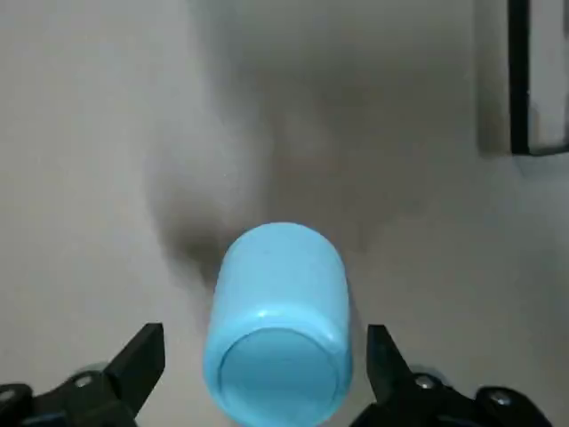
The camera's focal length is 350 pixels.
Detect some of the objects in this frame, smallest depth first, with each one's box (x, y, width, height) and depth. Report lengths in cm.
1. light blue cup: [204, 223, 148, 204], 12.1 cm
2. black rectangular frame: [508, 0, 61, 157], 17.2 cm

